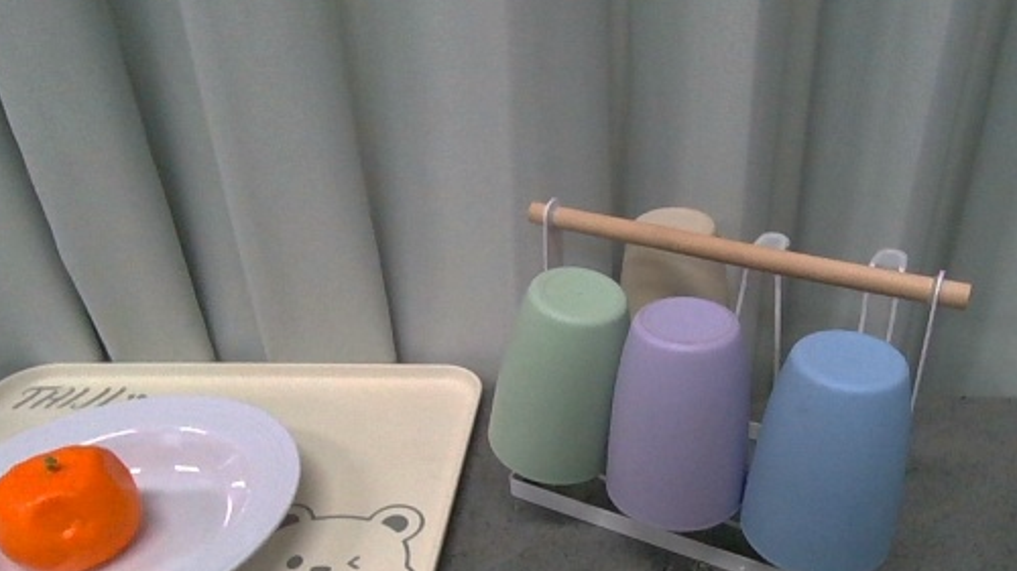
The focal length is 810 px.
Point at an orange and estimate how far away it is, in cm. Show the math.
Location: (64, 513)
Endpoints: (39, 455), (90, 569)
Apparent size = √((90 − 39)² + (569 − 455)²) = 125 px
True size ≈ 7.1 cm
Distance = focal length × true size / apparent size = 810 × 7.1 / 125 = 46.0 cm
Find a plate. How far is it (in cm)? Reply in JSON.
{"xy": [214, 464], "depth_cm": 54.1}
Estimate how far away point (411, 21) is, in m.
0.50
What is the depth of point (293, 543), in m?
0.50
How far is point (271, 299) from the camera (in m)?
0.61
